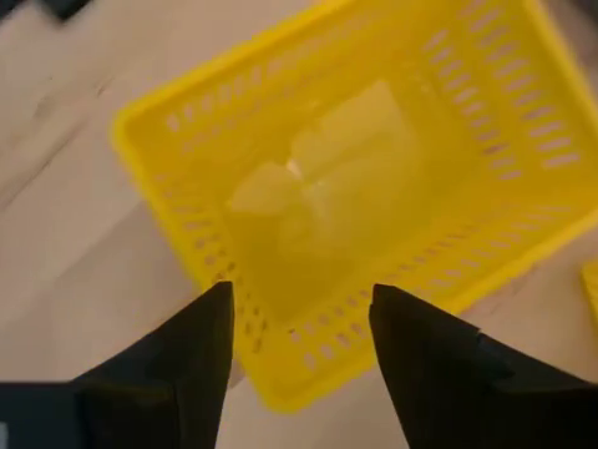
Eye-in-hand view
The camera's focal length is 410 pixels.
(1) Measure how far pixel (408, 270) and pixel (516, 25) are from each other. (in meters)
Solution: Approximately 0.101 m
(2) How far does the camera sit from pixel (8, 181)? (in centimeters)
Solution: Approximately 16.2 cm
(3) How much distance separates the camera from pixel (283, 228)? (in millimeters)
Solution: Approximately 185 mm
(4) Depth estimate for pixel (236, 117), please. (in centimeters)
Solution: Approximately 16.9 cm
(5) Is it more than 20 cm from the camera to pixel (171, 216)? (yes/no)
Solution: No
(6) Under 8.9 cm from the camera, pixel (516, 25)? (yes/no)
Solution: No
